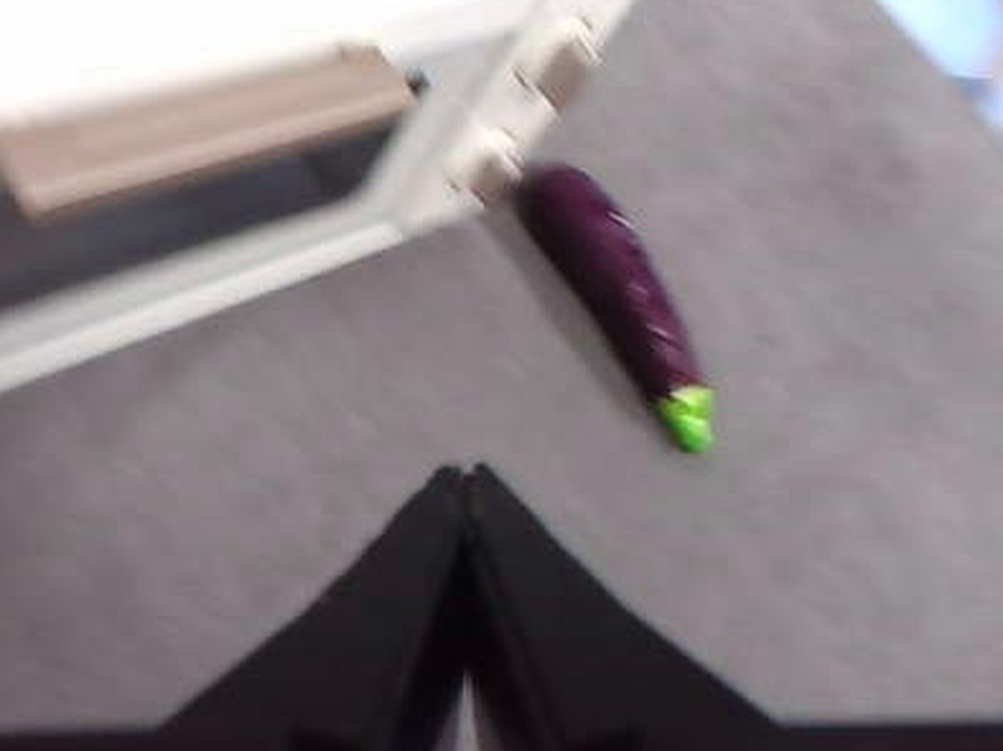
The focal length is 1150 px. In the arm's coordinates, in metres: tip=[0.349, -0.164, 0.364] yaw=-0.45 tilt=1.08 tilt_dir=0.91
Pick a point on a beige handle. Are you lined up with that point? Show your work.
Beige handle: pixel (62, 166)
Going straight down, the gripper lands: below the image
Offset right in the image ≈ -0.062 m
Offset up in the image ≈ 0.165 m
Image right, in the arm's axes = (cos(yaw), sin(yaw)) = (cos(-0.45), sin(-0.45)) = (0.900, -0.435)
Image up, in the arm's axes = (-sin(yaw), cos(yaw)) = (0.435, 0.900)
Move = offset right * image right + offset up * image up = -0.062 * (0.900, -0.435) + 0.165 * (0.435, 0.900) = (0.016, 0.175) m
New position = tip + move = (0.349, -0.164) + (0.016, 0.175) = (0.365, 0.011) m
Length of the move = sqrt(0.016^2 + 0.175^2) = 0.176 m
Lined up (within 0.02 m)? 0.176 >= 0.02, so no
